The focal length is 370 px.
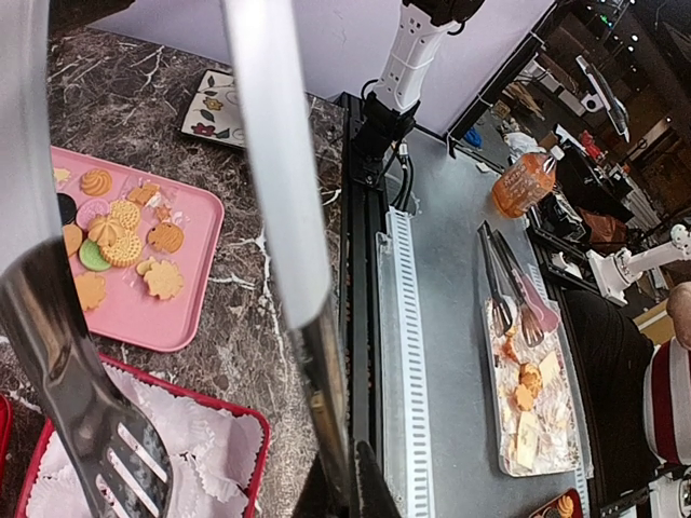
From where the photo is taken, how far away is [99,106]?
461 mm

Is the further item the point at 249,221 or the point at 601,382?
the point at 601,382

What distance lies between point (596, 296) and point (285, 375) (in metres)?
0.806

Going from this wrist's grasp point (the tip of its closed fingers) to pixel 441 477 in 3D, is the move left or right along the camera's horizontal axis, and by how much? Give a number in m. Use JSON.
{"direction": "right", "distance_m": 0.125}

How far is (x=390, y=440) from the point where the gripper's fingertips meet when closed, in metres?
0.337

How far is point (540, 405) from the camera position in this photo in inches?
19.99

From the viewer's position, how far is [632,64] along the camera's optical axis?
3.118 meters

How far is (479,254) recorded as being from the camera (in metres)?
0.666

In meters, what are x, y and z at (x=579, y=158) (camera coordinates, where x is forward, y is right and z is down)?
(2.936, 2.329, -0.982)

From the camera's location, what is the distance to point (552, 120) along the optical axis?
370.1 centimetres

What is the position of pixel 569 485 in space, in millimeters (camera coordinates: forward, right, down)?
(460, 395, 380)

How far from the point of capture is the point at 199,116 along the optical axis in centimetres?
52.3

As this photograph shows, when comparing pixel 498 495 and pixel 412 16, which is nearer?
pixel 412 16

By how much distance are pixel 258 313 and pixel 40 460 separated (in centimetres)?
27.5

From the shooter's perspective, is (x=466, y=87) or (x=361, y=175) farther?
(x=466, y=87)

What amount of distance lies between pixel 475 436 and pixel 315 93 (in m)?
0.760

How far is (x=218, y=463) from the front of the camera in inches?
11.28

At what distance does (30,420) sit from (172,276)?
21.1 cm

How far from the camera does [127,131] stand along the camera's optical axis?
1.516ft

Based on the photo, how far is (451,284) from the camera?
1.902 feet

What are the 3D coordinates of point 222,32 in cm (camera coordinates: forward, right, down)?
(67.1, -24.4, -49.1)

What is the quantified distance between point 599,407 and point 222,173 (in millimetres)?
841

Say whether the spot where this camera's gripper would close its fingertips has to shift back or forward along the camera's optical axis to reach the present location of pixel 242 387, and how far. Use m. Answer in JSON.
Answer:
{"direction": "forward", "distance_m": 0.262}

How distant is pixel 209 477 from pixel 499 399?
1.305 feet

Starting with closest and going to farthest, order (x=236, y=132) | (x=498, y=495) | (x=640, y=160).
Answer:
(x=498, y=495) < (x=236, y=132) < (x=640, y=160)

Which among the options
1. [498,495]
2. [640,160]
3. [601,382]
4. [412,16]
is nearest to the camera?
[412,16]

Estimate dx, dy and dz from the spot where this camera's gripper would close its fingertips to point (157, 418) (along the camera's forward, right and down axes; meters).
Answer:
(0.190, -0.161, 0.085)
